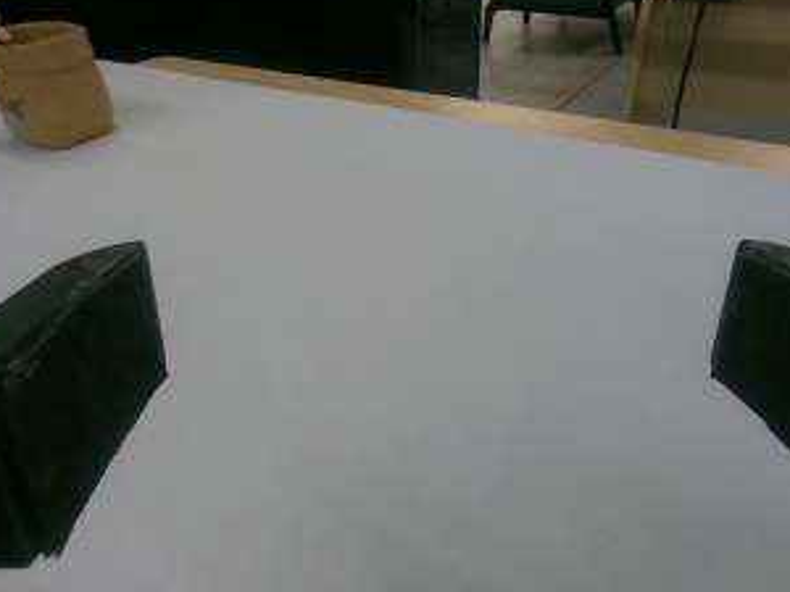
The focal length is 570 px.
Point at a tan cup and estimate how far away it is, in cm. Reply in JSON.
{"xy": [43, 72], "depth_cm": 40.2}
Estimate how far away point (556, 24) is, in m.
3.731
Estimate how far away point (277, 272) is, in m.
0.283
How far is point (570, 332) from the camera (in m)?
0.235
